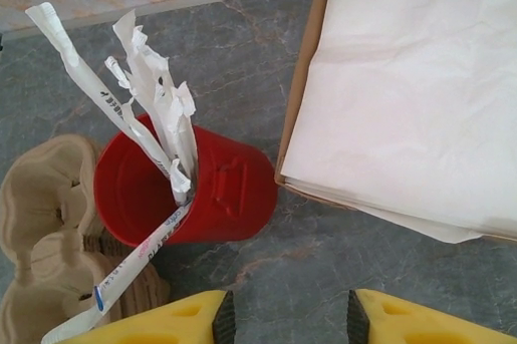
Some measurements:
(1) Pulling the white napkin seen at column 453, row 107 toward the side edge of the photo it's farthest from: right or left?
Solution: left
(2) For someone facing the lens head-on, which arm, right or left, would have to reach across their body to touch the white napkin seen at column 453, row 107?
Solution: right
